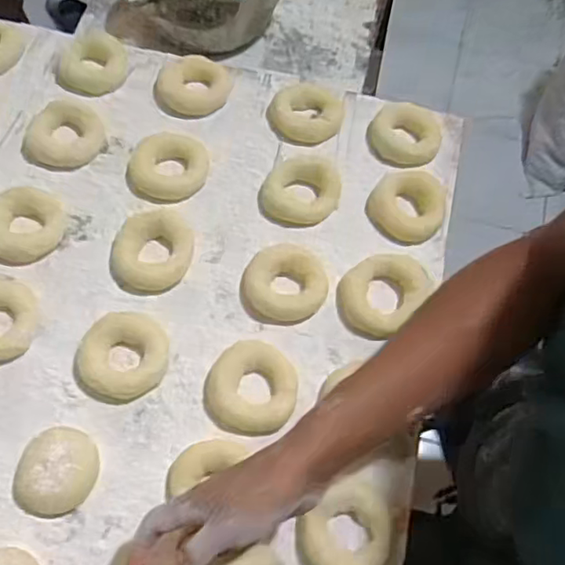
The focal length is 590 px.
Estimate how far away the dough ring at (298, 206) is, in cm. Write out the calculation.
Endpoints: (259, 191), (341, 191)
Actual span ≈ 8.0 cm
Apparent span = 341 - 259 = 82 px
Distance = focal length * actual span / apparent span = 590 * 8.0 / 82 = 57.6 cm
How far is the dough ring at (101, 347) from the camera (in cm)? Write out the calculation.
Endpoints: (74, 358), (169, 358)
Actual span ≈ 8.2 cm
Apparent span = 169 - 74 = 95 px
Distance = focal length * actual span / apparent span = 590 * 8.2 / 95 = 50.9 cm
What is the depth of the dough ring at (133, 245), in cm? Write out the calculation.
Endpoints: (110, 251), (193, 251)
Actual span ≈ 7.7 cm
Apparent span = 193 - 110 = 83 px
Distance = focal length * actual span / apparent span = 590 * 7.7 / 83 = 54.7 cm
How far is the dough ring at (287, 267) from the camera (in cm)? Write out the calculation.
Endpoints: (240, 284), (328, 284)
Actual span ≈ 8.0 cm
Apparent span = 328 - 240 = 88 px
Distance = focal length * actual span / apparent span = 590 * 8.0 / 88 = 53.6 cm
